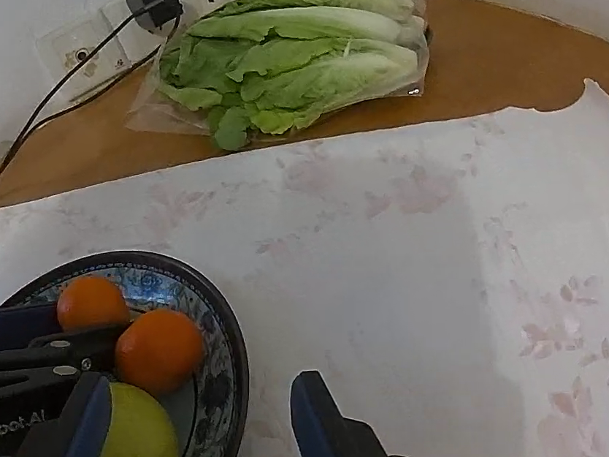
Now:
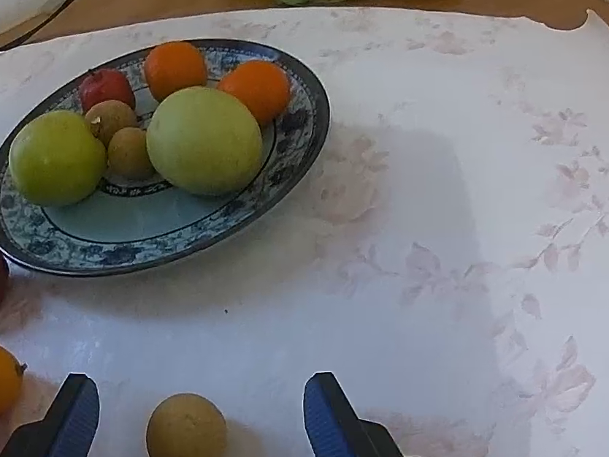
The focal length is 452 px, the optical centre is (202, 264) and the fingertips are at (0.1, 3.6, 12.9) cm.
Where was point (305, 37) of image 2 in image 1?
[247, 209]
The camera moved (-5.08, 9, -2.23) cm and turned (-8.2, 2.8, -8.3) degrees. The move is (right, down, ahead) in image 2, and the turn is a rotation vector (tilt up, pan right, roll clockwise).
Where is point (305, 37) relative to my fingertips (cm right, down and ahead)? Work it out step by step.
Match in image 1: (247, 209)
Lens distortion: too large to triangulate
Depth by eye ≈ 27.1 cm
Right of the camera ≈ 6.9 cm
Down from the camera ≈ -15.2 cm
From the fingertips = (right, down, depth) − fingertips = (6.9, -15.2, 27.1) − (0.1, 3.6, 12.9) = (6.8, -18.8, 14.2) cm
Between the fingers? no
